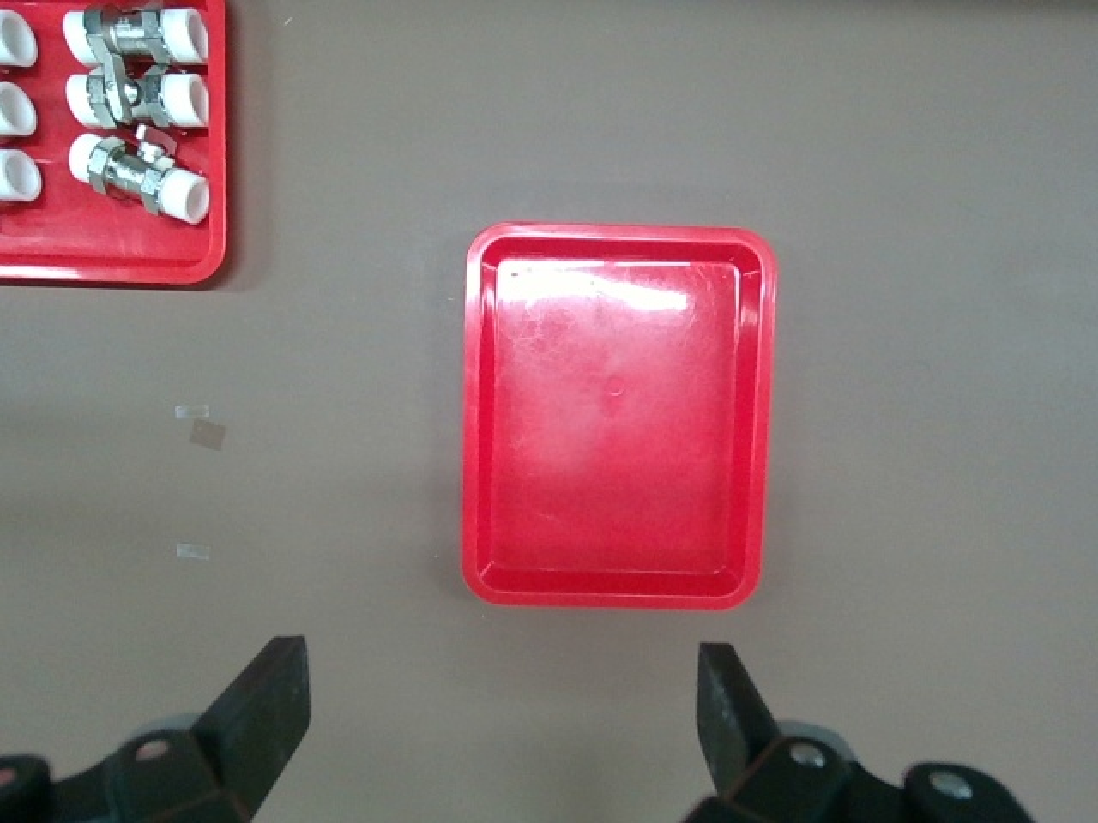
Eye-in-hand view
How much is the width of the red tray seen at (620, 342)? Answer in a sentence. The red tray seen at (620, 342) measures 0.263 m across.
